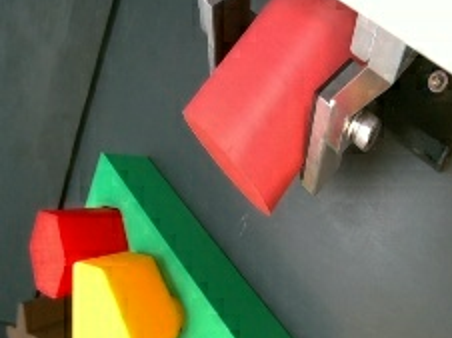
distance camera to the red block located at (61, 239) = 0.216 m.
